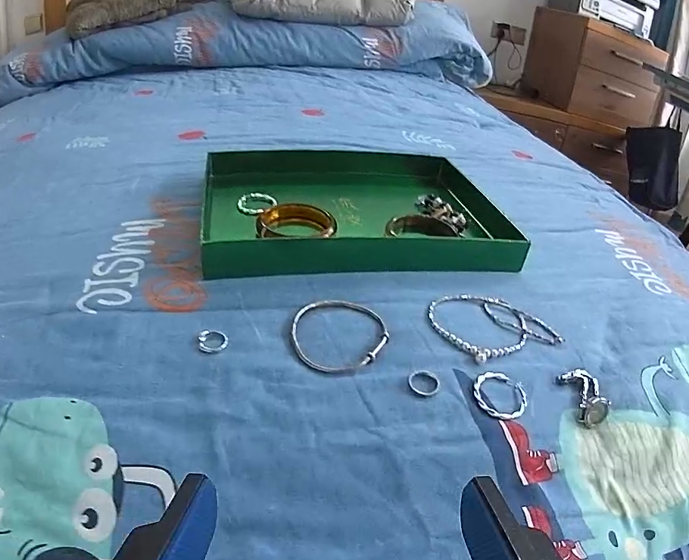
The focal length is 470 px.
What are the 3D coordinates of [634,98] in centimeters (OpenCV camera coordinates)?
(122.5, -83.6, 161.8)

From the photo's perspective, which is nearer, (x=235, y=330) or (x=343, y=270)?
(x=235, y=330)

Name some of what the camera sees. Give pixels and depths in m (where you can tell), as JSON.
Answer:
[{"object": "green tray", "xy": [365, 258], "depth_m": 0.394}, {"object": "bangle", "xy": [339, 335]}, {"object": "bead bracelet", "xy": [475, 327]}]

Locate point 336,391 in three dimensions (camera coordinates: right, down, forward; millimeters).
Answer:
(-5, 71, 292)

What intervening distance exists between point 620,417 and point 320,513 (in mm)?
234

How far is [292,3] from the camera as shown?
1180mm

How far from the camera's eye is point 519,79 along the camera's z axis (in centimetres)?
190.3

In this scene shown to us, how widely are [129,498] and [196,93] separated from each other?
0.937 m

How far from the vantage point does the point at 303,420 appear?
272mm

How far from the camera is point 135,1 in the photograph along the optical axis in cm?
110.9

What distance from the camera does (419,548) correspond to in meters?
0.212

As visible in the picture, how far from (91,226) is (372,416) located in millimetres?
357

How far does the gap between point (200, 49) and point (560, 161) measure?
0.992 meters

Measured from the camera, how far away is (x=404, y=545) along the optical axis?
21.4 centimetres

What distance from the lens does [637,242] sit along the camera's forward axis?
22.10 inches

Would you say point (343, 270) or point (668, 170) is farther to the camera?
point (668, 170)

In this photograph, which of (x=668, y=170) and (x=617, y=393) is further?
(x=668, y=170)

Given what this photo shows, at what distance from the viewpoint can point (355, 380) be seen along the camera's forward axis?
11.86 inches
